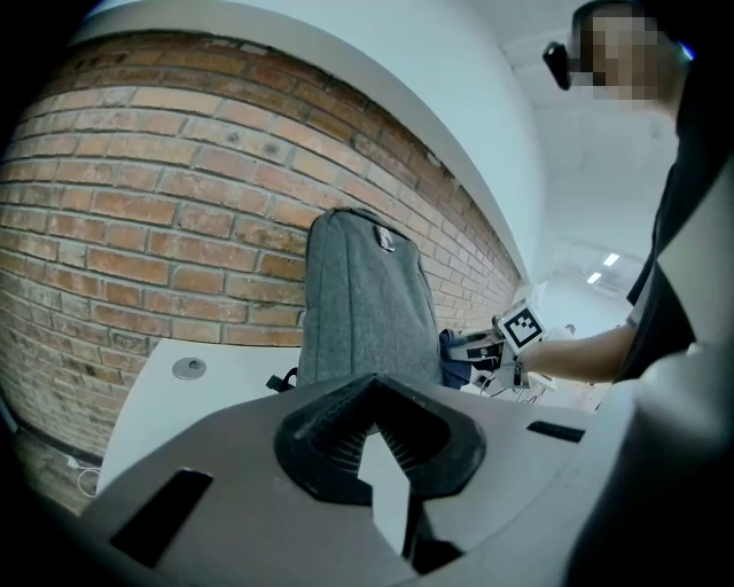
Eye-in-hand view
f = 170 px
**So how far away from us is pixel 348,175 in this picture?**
37.1 centimetres

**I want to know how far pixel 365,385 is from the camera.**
9.5 centimetres

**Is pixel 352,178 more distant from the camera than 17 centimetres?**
yes

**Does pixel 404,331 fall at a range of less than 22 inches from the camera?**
yes

